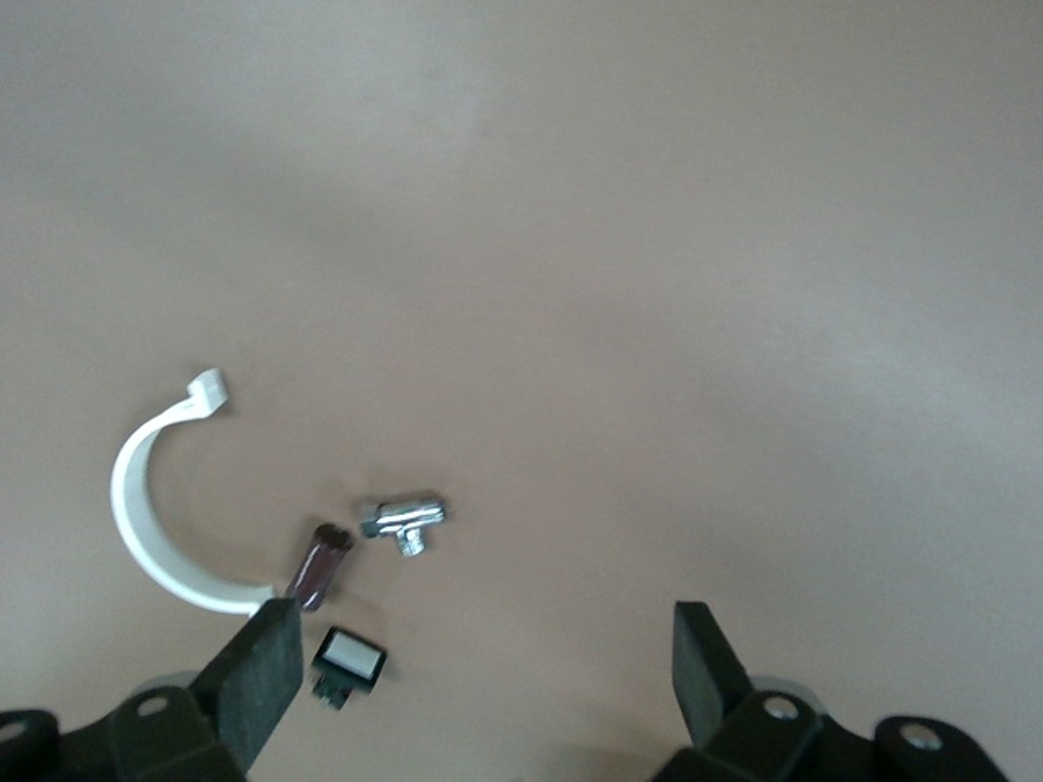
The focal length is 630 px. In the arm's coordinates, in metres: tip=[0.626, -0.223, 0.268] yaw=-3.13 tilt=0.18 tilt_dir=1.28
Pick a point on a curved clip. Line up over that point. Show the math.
Curved clip: pixel (150, 522)
Going straight down, the gripper lands at: (533, 384)
Gap right in the image ≈ -0.290 m
Gap up in the image ≈ -0.105 m
Image right, in the arm's axes = (cos(yaw), sin(yaw)) = (cos(-3.13), sin(-3.13)) = (-1.000, -0.012)
Image up, in the arm's axes = (-sin(yaw), cos(yaw)) = (0.012, -1.000)
Move = gap right · image right + gap up · image up = -0.290 · (-1.000, -0.012) + (-0.105) · (0.012, -1.000) = (0.289, 0.108) m
Target = tip + move = (0.626, -0.223) + (0.289, 0.108) = (0.915, -0.115) m
Distance to move = √(0.289² + 0.108²) = 0.309 m
Lined up before moving (within 0.02 m)? 0.309 ≥ 0.02, so no
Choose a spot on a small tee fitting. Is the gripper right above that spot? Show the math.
Small tee fitting: pixel (404, 522)
Going straight down, the gripper lands at: (533, 384)
Gap right in the image ≈ -0.091 m
Gap up in the image ≈ -0.096 m
Image right, in the arm's axes = (cos(yaw), sin(yaw)) = (cos(-3.13), sin(-3.13)) = (-1.000, -0.012)
Image up, in the arm's axes = (-sin(yaw), cos(yaw)) = (0.012, -1.000)
Move = gap right · image right + gap up · image up = -0.091 · (-1.000, -0.012) + (-0.096) · (0.012, -1.000) = (0.090, 0.097) m
Target = tip + move = (0.626, -0.223) + (0.090, 0.097) = (0.716, -0.126) m
Distance to move = √(0.090² + 0.097²) = 0.132 m
Lined up (within 0.02 m)? 0.132 ≥ 0.02, so no
